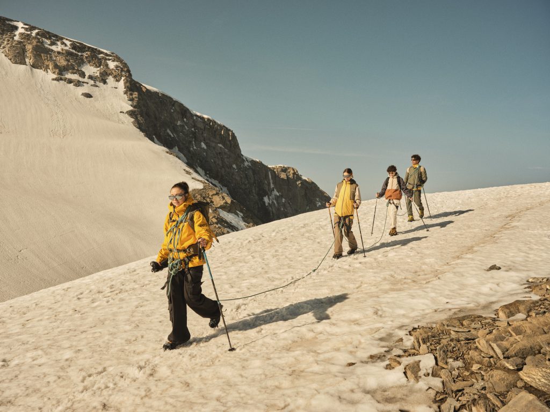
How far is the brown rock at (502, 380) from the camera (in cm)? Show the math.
Opposite edges: (485, 378), (519, 378)
Physical span: about 34.5 cm
Apparent span = 519 - 485 = 34 px
Focal length: about 320 px
Depth = focal length * physical span / apparent span = 320 * 34.5 / 34 = 324.7 cm
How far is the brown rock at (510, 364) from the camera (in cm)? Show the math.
Opposite edges: (498, 362), (525, 362)
Physical span: about 28.3 cm
Apparent span = 525 - 498 = 27 px
Depth = focal length * physical span / apparent span = 320 * 28.3 / 27 = 335.4 cm
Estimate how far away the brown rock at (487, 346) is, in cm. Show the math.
Opposite edges: (477, 338), (496, 357)
Physical span: about 32.4 cm
Apparent span = sqrt((496 - 477)^2 + (357 - 338)^2) = 27 px
Depth = focal length * physical span / apparent span = 320 * 32.4 / 27 = 384.0 cm
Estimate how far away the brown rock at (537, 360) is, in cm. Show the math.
Opposite edges: (525, 359), (549, 361)
Physical span: about 26.6 cm
Apparent span = sqrt((549 - 525)^2 + (361 - 359)^2) = 24 px
Depth = focal length * physical span / apparent span = 320 * 26.6 / 24 = 354.7 cm
